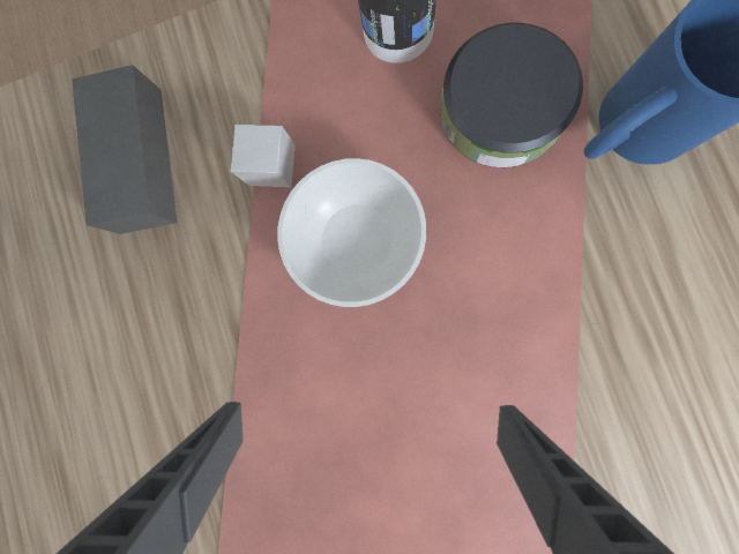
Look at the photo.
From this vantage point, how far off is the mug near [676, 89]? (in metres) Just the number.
0.203

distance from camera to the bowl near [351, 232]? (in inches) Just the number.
11.1

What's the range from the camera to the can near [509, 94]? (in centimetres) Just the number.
24.7

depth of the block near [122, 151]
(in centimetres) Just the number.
27.5

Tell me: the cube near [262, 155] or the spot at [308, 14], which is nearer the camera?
cube near [262, 155]

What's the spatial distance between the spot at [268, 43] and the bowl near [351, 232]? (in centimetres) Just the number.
16.2

